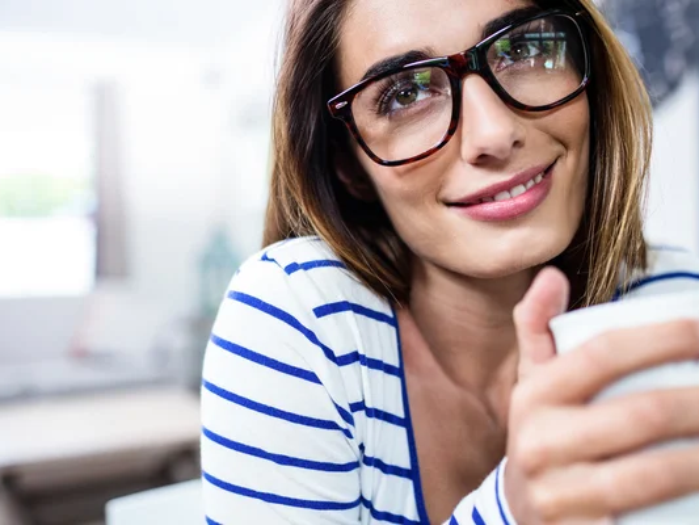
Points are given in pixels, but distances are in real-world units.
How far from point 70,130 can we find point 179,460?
2.20m

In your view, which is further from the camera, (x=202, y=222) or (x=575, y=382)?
(x=202, y=222)

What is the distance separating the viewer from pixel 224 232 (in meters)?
4.35

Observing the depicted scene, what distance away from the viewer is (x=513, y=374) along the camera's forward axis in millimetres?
917

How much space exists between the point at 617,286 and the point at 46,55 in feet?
12.7

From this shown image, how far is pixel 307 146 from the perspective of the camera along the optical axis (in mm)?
863

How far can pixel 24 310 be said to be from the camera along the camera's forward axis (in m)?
3.81

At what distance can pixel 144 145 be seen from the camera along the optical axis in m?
4.11

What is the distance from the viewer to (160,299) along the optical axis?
4.14m

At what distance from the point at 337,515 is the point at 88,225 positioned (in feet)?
11.9

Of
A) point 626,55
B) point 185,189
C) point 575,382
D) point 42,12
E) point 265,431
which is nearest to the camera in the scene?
point 575,382

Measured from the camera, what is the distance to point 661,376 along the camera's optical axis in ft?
1.18

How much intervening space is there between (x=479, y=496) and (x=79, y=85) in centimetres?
398

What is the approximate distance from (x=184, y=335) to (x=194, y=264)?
47cm

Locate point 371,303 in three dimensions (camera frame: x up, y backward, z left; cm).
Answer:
(-5, -82, -3)

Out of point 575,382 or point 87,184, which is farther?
point 87,184

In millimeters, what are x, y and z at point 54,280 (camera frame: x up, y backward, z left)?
(-107, -3893, 1777)

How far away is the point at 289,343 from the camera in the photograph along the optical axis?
71 cm

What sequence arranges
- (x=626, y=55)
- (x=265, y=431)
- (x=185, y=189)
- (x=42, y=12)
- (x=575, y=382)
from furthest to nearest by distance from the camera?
(x=185, y=189) → (x=42, y=12) → (x=626, y=55) → (x=265, y=431) → (x=575, y=382)

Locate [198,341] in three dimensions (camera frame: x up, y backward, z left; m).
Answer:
(-0.47, -3.85, 0.90)

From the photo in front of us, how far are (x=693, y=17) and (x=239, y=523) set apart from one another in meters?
1.72

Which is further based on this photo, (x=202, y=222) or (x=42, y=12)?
(x=202, y=222)

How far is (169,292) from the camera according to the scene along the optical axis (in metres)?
4.17
